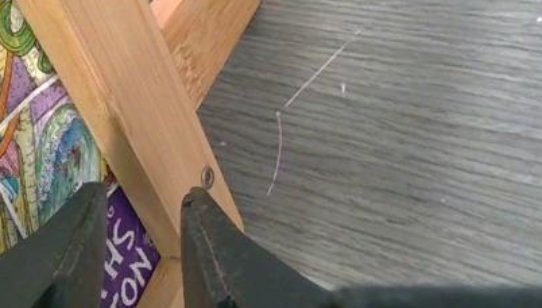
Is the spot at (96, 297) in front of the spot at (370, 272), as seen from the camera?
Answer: yes
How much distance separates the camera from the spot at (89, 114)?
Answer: It's about 130 millimeters away.
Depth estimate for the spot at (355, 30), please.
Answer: Around 198 millimeters.
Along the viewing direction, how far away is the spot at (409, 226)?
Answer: Maybe 191 millimeters.
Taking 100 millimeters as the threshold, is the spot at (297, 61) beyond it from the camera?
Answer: yes
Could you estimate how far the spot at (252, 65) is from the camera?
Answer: 211 millimeters.
